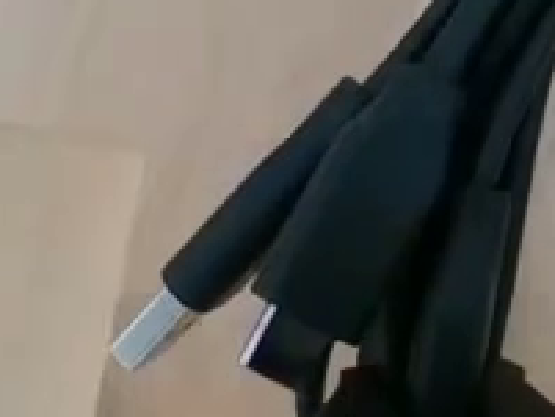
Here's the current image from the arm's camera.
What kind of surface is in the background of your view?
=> A plain, light beige surface
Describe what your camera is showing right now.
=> A bundle of dark cables and connectors hangs over a light beige surface, with one silvery metal tip pointing to the lower left.
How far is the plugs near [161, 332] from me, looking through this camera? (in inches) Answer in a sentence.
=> In this image, the depth of the plugs near [161, 332] is roughly 4.3 inches.
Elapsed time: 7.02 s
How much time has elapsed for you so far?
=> 7.02 seconds have elapsed.
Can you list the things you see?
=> I see a dark cable connector with a metal tip, other dark connector-like pieces and dark cables, against a beige surface.
